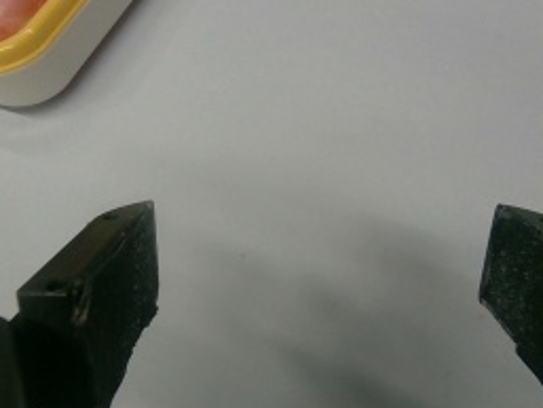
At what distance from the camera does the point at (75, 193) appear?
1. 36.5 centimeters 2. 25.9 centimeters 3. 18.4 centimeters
3
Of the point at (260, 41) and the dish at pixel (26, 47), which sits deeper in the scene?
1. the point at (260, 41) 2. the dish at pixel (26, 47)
1
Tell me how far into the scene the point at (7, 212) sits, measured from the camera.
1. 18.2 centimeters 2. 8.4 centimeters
1
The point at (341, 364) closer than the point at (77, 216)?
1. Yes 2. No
1
